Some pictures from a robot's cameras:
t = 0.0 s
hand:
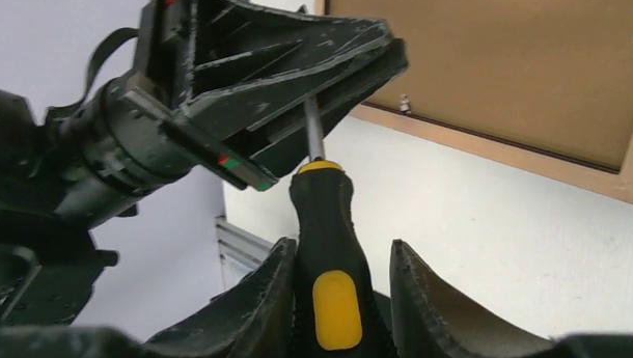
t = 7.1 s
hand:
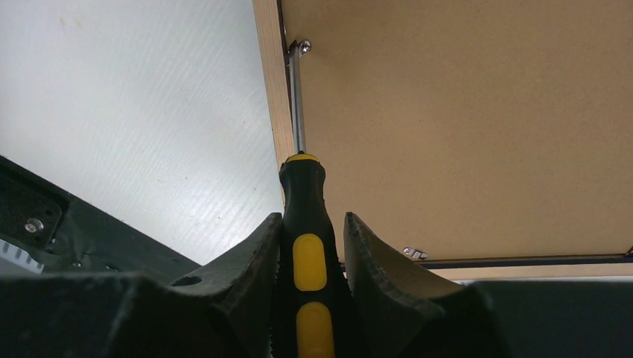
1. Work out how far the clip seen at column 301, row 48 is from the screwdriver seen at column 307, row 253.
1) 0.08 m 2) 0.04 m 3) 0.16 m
3)
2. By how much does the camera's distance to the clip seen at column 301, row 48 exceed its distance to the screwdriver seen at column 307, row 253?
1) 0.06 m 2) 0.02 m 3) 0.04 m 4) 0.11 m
4)
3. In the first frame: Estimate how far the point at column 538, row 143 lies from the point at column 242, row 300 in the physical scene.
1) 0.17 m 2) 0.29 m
2)
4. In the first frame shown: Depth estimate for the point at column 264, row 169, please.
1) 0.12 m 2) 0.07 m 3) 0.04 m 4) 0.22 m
4)
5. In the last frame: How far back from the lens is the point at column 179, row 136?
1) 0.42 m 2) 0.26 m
2)
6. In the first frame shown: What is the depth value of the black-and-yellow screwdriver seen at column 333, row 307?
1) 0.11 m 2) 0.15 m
1)
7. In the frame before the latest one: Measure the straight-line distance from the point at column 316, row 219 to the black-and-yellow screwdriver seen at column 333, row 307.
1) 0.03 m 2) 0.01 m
1)
